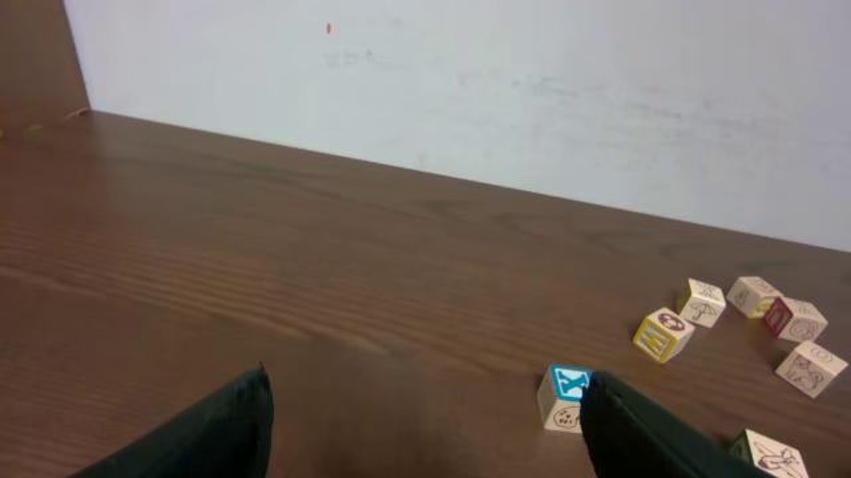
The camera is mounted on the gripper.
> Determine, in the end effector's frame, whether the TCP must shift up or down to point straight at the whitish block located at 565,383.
down
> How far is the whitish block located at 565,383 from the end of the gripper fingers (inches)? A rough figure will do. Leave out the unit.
8
